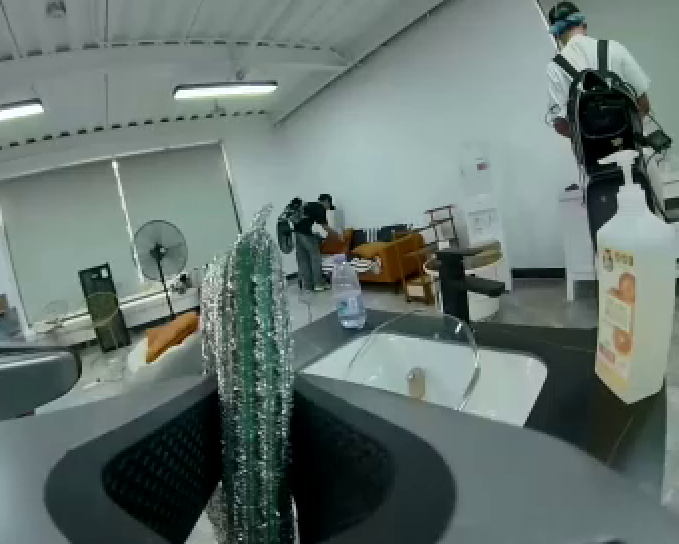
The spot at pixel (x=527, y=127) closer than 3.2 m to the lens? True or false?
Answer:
true
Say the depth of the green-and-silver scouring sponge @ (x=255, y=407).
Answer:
around 0.09 m
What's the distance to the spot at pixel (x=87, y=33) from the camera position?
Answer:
around 1.25 m
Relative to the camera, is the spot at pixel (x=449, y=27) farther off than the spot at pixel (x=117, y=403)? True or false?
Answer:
true
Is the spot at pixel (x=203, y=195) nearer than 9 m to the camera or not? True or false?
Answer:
true
